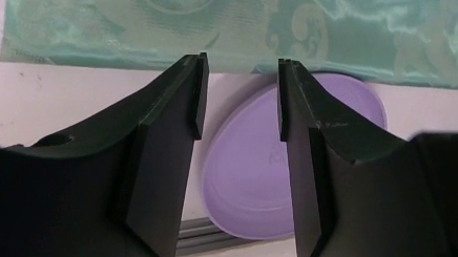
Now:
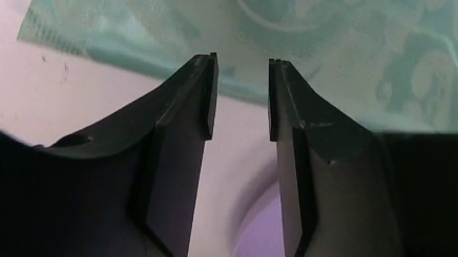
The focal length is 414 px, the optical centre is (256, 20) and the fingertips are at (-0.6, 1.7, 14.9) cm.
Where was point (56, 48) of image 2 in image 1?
[27, 62]
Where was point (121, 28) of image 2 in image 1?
[69, 38]
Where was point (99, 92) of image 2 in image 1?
[66, 91]
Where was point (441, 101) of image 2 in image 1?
[320, 39]
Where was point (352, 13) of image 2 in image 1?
out of view
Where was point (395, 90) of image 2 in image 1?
[281, 38]
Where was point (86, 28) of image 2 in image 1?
[45, 43]
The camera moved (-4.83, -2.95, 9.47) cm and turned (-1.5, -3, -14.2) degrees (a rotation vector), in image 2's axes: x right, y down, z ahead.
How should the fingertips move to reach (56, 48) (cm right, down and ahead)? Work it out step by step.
In image 1: (27, 62)
Lens distortion: small
Corrected for the turn = (27, 62) rotated by (1.5, 3, 14.2) degrees = (53, -3)
Disparity in y = -3 − 48 = -51 px
Pixels from centre = -3 − 20 = -23 px
Depth = (focal length × move down − pixels from centre × move ahead) / disparity = (414 × (-2.95) − (-23) × 9.47) / (-51) = (-1221.3 − (-217.81)) / (-51) = -1003.49 / (-51) = 19.7 cm
Right of the camera = (x − centre x) × depth / focal length = (56 − 256) × 19.7 / 414 = -9.5 cm
Down from the camera = (y − centre y) × depth / focal length = (48 − 20) × 19.7 / 414 = 1.3 cm
From the fingertips = (right, down, depth) − fingertips = (-9.5, 1.3, 19.7) − (-0.6, 1.7, 14.9) = (-8.9, -0.4, 4.8) cm
Between the fingers? no
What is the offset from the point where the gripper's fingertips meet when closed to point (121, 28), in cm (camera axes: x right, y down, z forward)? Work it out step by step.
In image 1: (69, 38)
Lens distortion: small
Corrected for the turn = (69, 38) rotated by (1.5, 3, 14.2) degrees = (97, -16)
Disparity in y = -16 − 28 = -44 px
Pixels from centre = -16 − 20 = -36 px
Depth = (focal length × move down − pixels from centre × move ahead) / disparity = (414 × (-2.95) − (-36) × 9.47) / (-44) = (-1221.3 − (-340.92)) / (-44) = -880.38 / (-44) = 20.0 cm
Right of the camera = (x − centre x) × depth / focal length = (121 − 256) × 20.0 / 414 = -6.5 cm
Down from the camera = (y − centre y) × depth / focal length = (28 − 20) × 20.0 / 414 = 0.4 cm
From the fingertips = (right, down, depth) − fingertips = (-6.5, 0.4, 20.0) − (-0.6, 1.7, 14.9) = (-5.9, -1.3, 5.1) cm
Between the fingers? no
